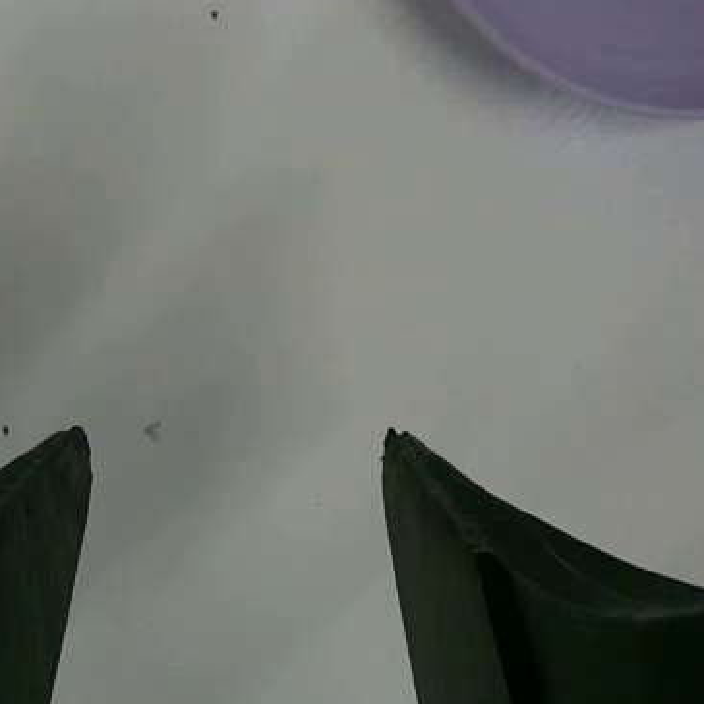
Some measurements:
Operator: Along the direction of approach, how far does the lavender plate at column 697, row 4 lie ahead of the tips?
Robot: 0.128 meters
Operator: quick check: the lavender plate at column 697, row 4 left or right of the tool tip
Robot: right
